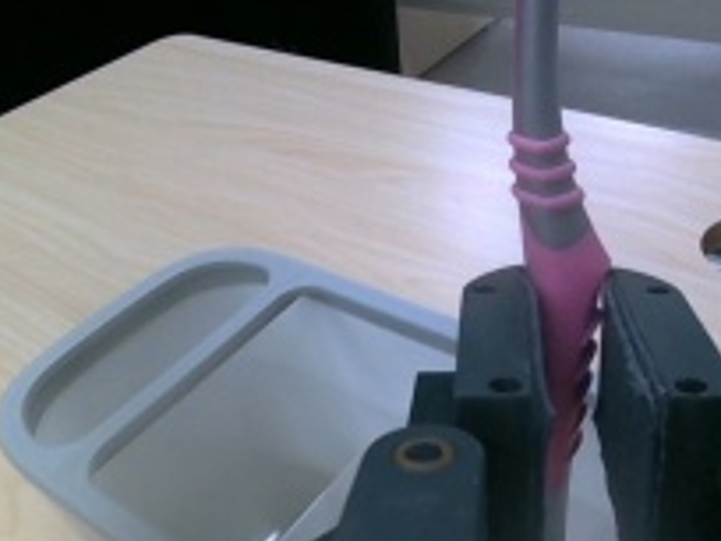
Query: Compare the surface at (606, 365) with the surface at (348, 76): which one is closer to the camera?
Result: surface at (606, 365)
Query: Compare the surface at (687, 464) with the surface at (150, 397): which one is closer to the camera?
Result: surface at (687, 464)
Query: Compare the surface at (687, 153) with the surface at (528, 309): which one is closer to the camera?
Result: surface at (528, 309)
